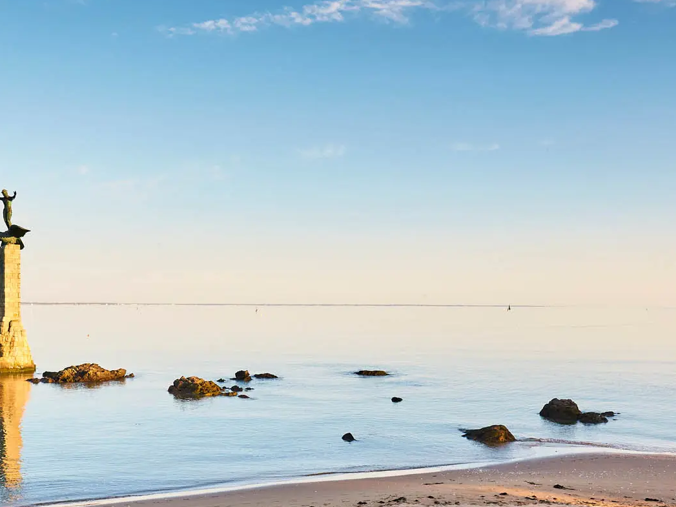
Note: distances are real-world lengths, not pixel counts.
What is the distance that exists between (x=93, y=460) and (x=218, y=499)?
375 inches

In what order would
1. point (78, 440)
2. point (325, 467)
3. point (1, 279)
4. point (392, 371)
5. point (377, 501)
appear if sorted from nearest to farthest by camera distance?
point (377, 501), point (325, 467), point (78, 440), point (1, 279), point (392, 371)

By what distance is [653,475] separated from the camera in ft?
84.0

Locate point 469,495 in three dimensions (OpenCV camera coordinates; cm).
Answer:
(391, 730, 2132)

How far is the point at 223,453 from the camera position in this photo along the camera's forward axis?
30577 mm

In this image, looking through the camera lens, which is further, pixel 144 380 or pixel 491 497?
pixel 144 380

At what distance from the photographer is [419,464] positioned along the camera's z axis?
1113 inches

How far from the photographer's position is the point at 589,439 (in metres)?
35.0

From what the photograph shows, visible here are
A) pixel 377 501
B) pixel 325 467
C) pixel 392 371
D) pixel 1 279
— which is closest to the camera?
pixel 377 501

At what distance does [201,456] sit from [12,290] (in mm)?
33759

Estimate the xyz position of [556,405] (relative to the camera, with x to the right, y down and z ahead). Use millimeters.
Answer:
(12483, 8787, 41069)

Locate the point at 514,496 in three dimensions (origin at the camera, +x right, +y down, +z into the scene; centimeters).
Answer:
(517, 721, 2098)

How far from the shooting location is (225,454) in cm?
3028

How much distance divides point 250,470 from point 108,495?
19.9 feet

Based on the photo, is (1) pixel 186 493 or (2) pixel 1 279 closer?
(1) pixel 186 493

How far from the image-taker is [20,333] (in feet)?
193

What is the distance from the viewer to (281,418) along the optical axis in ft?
133

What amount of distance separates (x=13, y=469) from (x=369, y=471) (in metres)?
13.6

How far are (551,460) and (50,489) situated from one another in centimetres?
1890

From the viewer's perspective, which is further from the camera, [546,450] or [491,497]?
[546,450]

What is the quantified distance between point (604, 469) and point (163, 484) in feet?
53.4

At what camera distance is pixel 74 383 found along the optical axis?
184 feet

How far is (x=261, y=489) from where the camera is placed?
2301 cm
